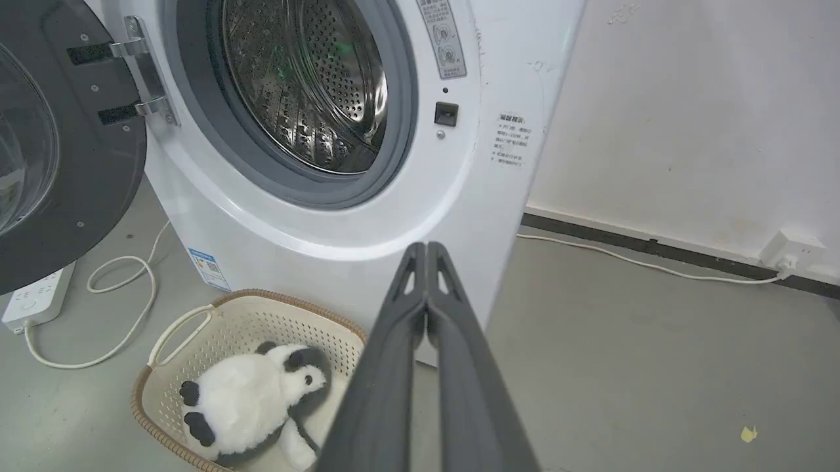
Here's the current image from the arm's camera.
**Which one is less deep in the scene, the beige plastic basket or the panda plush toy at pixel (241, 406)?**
the panda plush toy

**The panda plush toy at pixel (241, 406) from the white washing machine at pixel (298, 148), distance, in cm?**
40.3 cm

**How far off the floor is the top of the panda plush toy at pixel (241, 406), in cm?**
13.7 cm

